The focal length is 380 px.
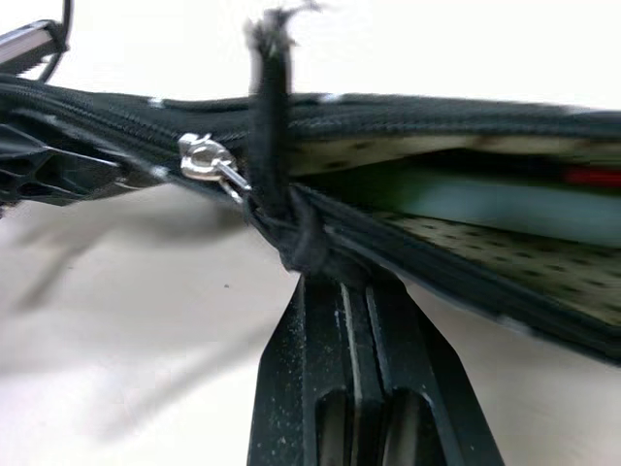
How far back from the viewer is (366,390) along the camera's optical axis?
58 mm

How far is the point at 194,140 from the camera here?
0.07 meters

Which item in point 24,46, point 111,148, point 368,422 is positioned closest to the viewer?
point 368,422

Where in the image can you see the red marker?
(592,177)

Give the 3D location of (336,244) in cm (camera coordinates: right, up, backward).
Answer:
(0.5, -0.2, -6.7)

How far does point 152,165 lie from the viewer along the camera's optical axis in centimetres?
7.7

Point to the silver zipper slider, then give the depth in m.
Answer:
(209, 161), 0.069 m

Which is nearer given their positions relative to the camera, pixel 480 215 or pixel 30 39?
pixel 480 215

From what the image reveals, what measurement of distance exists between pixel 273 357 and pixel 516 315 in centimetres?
4.1

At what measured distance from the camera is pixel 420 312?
7.0 cm

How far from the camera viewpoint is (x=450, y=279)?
0.07 metres

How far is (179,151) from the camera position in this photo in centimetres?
7.2

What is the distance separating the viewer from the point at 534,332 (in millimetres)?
63

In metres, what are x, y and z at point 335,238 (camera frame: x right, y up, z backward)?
(0.005, -0.001, -0.066)

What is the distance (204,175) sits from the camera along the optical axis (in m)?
0.07

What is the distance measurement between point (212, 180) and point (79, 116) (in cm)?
3.6

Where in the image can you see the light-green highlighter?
(484, 199)

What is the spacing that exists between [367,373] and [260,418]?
0.02 metres

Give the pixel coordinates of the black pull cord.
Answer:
(271, 125)

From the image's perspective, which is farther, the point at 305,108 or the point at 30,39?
the point at 30,39

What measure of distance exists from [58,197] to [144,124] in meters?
0.06
